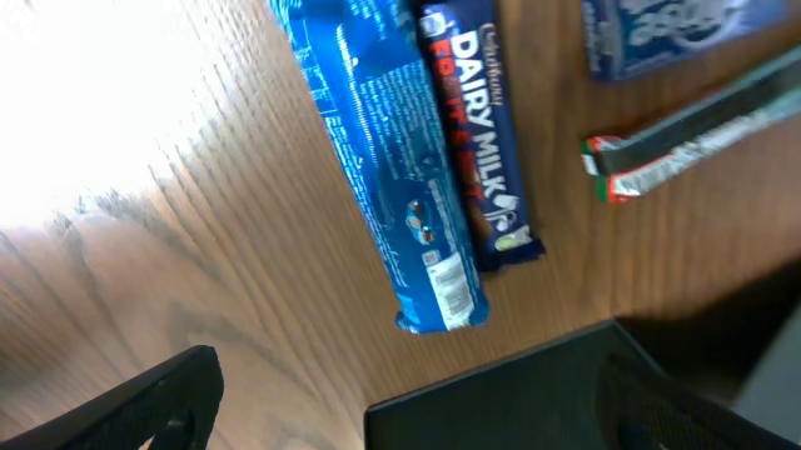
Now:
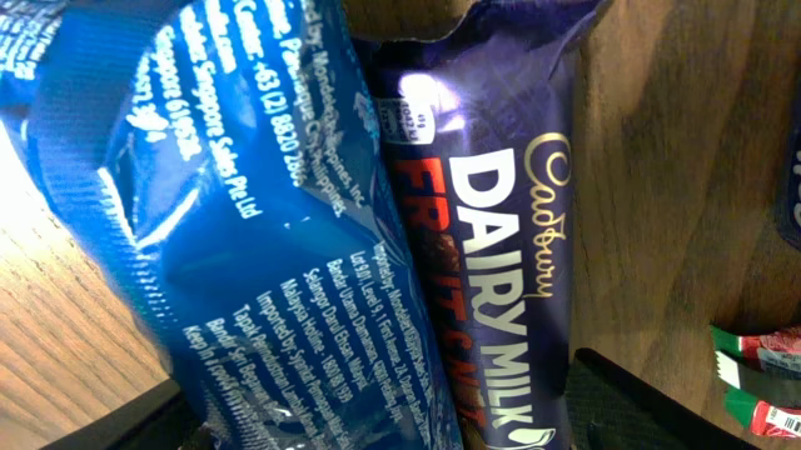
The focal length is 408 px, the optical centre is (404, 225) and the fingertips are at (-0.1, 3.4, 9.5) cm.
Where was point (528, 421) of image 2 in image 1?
[503, 189]
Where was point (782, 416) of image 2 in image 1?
[618, 182]
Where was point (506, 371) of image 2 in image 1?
[486, 152]
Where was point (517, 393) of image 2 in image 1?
[494, 167]
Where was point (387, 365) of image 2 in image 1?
[425, 119]
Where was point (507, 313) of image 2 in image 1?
[482, 113]
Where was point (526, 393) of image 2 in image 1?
[499, 166]
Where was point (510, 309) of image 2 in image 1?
[483, 111]
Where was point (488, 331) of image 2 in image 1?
[475, 126]
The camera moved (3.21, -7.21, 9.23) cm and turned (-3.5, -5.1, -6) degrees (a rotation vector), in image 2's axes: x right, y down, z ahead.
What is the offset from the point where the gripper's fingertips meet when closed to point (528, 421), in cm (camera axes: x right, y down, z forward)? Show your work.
Match in image 1: (503, 189)
Lens distortion: small
Without the rotation = (503, 189) rotated by (3.5, 5.1, 6) degrees = (548, 175)
Parallax in y = 175 - 421 = -246 px
Pixels from centre = 175 - 225 = -50 px
Depth = (focal length * move down - pixels from centre * move ahead) / parallax = (408 * (-7.21) - (-50) * 9.23) / (-246) = (-2941.68 - (-461.5)) / (-246) = -2480.18 / (-246) = 10.1 cm
Right of the camera = (x - centre x) * depth / focal length = (528 - 404) * 10.1 / 408 = 3.1 cm
Down from the camera = (y - centre y) * depth / focal length = (421 - 225) * 10.1 / 408 = 4.9 cm
From the fingertips = (right, down, depth) - fingertips = (3.1, 4.9, 10.1) - (-0.1, 3.4, 9.5) = (3.2, 1.5, 0.6) cm
Between the fingers? maybe
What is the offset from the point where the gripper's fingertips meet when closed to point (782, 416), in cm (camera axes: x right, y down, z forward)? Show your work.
Match in image 1: (618, 182)
Lens distortion: small
Without the rotation = (618, 182) rotated by (3.5, 5.1, 6) degrees = (673, 180)
Parallax in y = 180 - 416 = -236 px
Pixels from centre = 180 - 225 = -45 px
Depth = (focal length * move down - pixels from centre * move ahead) / parallax = (408 * (-7.21) - (-45) * 9.23) / (-236) = (-2941.68 - (-415.35)) / (-236) = -2526.33 / (-236) = 10.7 cm
Right of the camera = (x - centre x) * depth / focal length = (782 - 404) * 10.7 / 408 = 9.9 cm
Down from the camera = (y - centre y) * depth / focal length = (416 - 225) * 10.7 / 408 = 5.0 cm
From the fingertips = (right, down, depth) - fingertips = (9.9, 5.0, 10.7) - (-0.1, 3.4, 9.5) = (10.0, 1.6, 1.2) cm
Between the fingers? no
